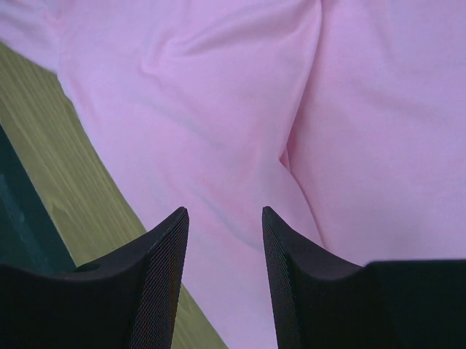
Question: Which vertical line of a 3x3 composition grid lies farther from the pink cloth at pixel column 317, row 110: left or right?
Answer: left

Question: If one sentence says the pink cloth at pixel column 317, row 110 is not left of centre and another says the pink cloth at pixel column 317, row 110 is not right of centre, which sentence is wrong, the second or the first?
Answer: the second

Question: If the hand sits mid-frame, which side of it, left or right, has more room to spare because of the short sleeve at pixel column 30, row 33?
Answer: right

